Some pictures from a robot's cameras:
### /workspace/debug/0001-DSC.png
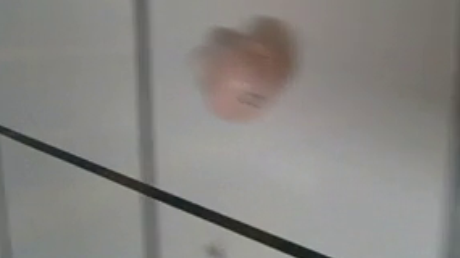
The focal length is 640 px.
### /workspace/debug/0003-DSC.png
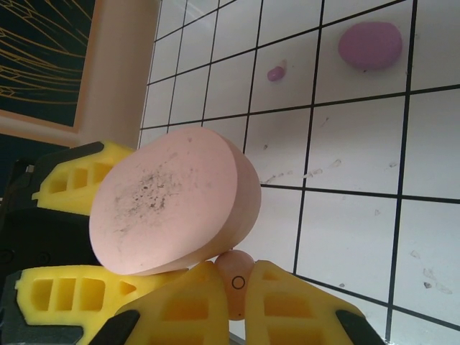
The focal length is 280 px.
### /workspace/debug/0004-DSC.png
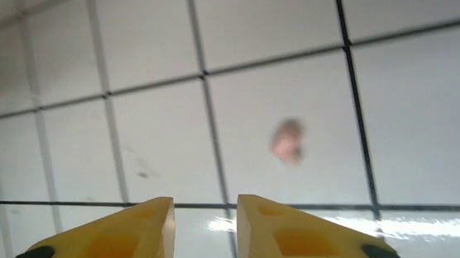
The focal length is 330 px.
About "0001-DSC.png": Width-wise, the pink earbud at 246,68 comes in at 2.2 centimeters.
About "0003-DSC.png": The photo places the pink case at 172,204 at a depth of 7.9 centimeters.
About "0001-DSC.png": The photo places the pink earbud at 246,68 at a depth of 16.1 centimeters.
